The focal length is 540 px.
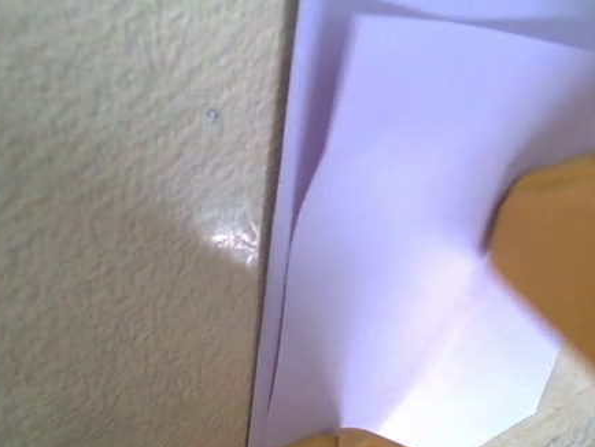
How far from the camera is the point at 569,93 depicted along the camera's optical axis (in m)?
0.091

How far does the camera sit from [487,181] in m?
0.087

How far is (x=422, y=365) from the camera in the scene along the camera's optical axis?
99mm

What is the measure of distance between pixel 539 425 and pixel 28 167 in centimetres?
15.9

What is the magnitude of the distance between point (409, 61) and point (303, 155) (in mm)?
18

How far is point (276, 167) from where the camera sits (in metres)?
0.062

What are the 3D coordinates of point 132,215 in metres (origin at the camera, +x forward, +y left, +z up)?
(0.054, 0.016, 0.001)

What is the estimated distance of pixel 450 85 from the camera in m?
0.073

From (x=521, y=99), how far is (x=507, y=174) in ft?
0.042

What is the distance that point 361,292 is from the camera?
3.12 inches

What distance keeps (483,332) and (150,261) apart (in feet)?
0.252

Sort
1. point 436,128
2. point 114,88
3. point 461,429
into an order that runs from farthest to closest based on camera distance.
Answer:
point 461,429 > point 436,128 > point 114,88

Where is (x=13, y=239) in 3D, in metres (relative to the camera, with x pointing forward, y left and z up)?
(0.048, 0.025, -0.001)

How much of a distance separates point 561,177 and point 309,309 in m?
0.049

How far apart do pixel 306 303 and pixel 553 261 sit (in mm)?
40

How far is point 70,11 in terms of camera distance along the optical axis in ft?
0.145

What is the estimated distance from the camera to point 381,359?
3.54 inches

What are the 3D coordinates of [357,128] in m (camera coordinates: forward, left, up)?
(0.066, -0.007, 0.012)

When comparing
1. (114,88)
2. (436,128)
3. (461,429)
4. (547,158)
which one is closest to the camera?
(114,88)

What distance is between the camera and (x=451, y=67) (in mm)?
71

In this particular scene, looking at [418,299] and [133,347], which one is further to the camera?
[418,299]

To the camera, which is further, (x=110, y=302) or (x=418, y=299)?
(x=418, y=299)

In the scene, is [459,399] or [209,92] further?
[459,399]
